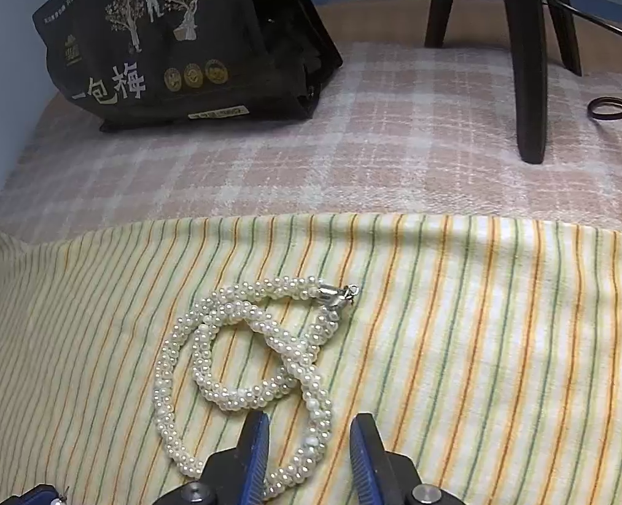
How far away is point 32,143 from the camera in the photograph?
0.39 metres

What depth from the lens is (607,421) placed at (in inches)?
3.56

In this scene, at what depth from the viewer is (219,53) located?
0.19m

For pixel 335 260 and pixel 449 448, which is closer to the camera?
pixel 449 448

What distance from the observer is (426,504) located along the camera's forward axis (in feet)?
0.20

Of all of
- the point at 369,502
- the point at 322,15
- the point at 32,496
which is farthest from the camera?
the point at 322,15

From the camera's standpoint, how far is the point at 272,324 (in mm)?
142

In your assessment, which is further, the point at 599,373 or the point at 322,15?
the point at 322,15

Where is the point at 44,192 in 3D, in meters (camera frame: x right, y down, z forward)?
(-0.254, -0.071, 0.297)

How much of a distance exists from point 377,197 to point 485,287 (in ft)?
0.21

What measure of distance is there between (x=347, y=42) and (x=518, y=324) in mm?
244

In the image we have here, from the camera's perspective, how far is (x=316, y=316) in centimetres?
14.2

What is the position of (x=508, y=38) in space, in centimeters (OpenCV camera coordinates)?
(14.5, -17.0, 22.4)

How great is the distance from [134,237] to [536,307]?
205 millimetres

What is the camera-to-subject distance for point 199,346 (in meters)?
0.15

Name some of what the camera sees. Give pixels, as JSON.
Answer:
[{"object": "coiled pearl necklace", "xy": [250, 368]}]

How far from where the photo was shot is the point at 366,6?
297 mm
